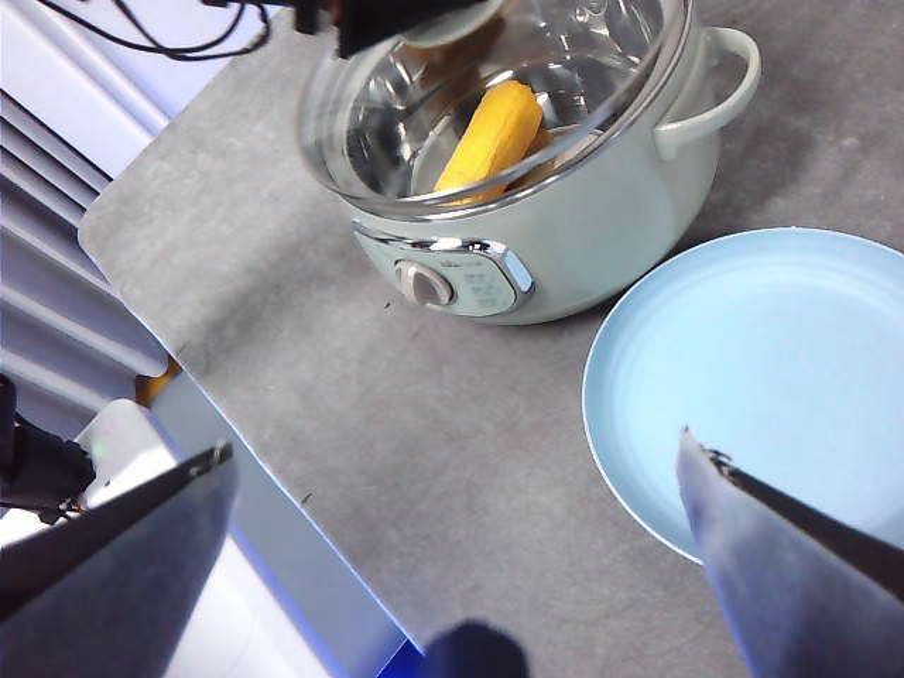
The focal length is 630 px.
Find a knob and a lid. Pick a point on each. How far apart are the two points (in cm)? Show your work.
Knob: pixel (421, 286), depth: about 37.8 cm
Lid: pixel (387, 112), depth: about 45.5 cm
Gap across the image: about 13.3 cm
Depth gap = 45.5 - 37.8 = 7.7 cm
Total distance = sqrt(gap across the image^2 + depth gap^2) = sqrt(13.3^2 + 7.7^2) = 15.4 cm
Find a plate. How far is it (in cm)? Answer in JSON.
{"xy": [760, 339], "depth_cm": 36.7}
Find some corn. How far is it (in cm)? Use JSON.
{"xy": [497, 137], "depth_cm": 41.7}
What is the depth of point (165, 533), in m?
0.10
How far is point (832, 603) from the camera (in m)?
0.09
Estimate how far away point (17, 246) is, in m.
1.31
